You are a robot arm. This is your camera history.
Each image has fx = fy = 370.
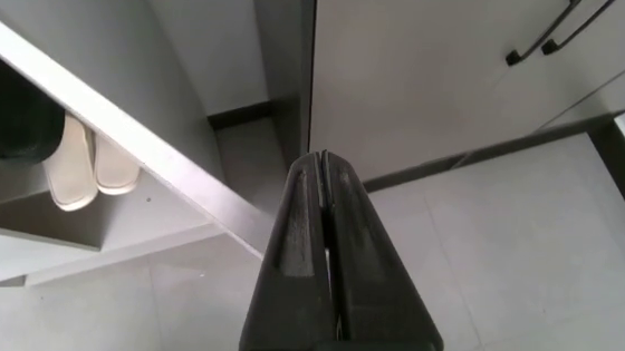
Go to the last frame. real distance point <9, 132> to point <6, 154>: 0.9 inches.
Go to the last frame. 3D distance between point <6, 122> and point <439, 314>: 38.4 inches.
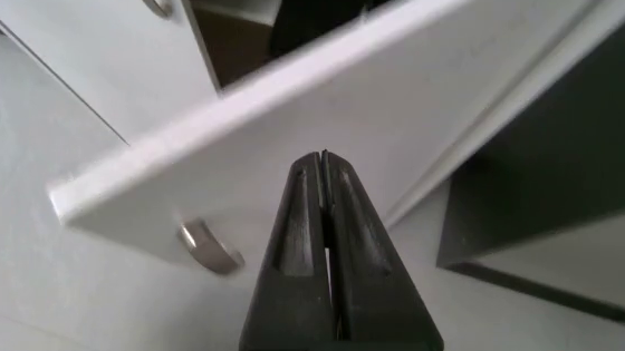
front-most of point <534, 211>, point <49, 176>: Point <534, 211>.
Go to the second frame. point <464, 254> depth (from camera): 31.4 inches.
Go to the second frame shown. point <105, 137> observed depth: 39.9 inches.
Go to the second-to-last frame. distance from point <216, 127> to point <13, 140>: 28.6 inches.
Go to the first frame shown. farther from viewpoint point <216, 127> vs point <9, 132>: Point <216, 127>.
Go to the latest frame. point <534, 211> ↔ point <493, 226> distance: 4.9 inches.
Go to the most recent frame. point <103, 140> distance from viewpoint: 39.9 inches.
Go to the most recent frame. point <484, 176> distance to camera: 31.7 inches.
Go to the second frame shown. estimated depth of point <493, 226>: 27.7 inches.
